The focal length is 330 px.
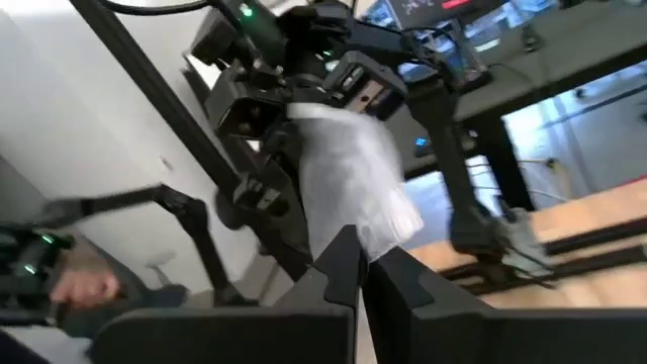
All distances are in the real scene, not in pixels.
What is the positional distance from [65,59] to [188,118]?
8.118 feet

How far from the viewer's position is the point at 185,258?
2.563 meters

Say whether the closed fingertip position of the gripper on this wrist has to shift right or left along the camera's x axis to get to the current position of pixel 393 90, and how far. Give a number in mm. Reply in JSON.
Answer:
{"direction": "right", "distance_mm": 35}

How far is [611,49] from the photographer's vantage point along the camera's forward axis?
0.677 metres

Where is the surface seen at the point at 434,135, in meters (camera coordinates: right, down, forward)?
(0.173, -0.079, 0.536)

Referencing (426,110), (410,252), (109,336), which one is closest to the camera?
(109,336)

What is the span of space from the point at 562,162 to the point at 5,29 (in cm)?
368.4

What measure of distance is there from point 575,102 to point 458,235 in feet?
8.661

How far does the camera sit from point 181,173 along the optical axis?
270.4cm

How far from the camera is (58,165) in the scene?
2490mm

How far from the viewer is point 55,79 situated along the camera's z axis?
225.4cm

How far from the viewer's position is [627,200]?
23.80 inches

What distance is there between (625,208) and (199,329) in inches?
30.95

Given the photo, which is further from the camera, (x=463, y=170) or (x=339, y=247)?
(x=463, y=170)

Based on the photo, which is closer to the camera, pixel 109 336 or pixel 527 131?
pixel 109 336

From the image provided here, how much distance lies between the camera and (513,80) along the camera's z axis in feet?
2.620

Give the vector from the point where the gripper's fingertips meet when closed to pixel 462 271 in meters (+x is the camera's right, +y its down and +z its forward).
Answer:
(0.255, 0.156, 0.540)

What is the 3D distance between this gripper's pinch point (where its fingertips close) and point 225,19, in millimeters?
228

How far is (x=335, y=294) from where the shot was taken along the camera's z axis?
62 mm

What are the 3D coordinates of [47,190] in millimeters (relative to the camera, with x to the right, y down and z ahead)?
(-2244, 52, 2572)

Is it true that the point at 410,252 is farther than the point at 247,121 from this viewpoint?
Yes

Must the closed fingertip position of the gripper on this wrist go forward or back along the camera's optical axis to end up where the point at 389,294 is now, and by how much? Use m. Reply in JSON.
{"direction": "back", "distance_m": 0.040}

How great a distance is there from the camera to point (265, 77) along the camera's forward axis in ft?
0.781

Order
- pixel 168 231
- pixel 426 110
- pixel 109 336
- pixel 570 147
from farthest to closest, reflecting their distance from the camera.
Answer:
pixel 168 231, pixel 570 147, pixel 426 110, pixel 109 336

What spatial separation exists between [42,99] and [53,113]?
10.7cm

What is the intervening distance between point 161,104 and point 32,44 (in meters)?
2.491

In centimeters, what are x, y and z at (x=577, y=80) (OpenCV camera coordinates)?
(53.1, -22.2, 69.2)
